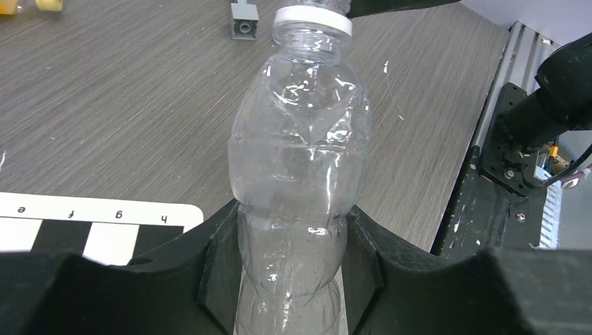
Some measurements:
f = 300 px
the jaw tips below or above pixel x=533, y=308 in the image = above
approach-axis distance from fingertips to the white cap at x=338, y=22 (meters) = 0.028
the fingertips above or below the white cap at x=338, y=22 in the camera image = below
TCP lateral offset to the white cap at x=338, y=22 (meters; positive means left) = -0.019
